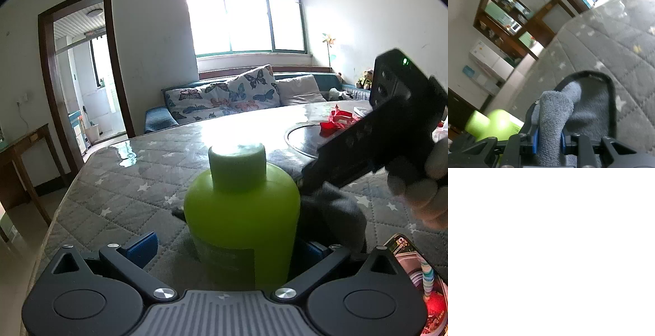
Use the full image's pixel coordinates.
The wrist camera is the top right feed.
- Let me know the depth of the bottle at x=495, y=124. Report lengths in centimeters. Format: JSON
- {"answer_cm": 14.5}
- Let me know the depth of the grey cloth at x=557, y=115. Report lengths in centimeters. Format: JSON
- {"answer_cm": 11.3}
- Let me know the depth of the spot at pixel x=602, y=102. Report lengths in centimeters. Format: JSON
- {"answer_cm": 14.6}
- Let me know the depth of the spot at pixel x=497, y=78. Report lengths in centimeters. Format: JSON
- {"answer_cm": 362.6}
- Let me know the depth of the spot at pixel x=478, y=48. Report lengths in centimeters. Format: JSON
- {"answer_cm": 326.1}
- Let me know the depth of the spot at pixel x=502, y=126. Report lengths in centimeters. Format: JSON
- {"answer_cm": 14.4}
